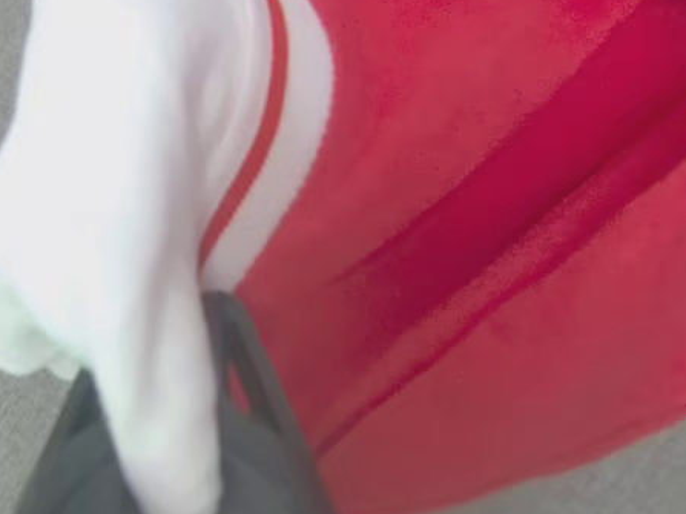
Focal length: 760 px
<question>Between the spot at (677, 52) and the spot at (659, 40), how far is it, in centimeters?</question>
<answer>about 0.5 cm</answer>
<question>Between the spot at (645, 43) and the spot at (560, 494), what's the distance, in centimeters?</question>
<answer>about 11.2 cm</answer>
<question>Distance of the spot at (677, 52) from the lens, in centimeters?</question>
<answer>about 16.0 cm</answer>
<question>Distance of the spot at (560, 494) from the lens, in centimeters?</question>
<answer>about 20.2 cm</answer>
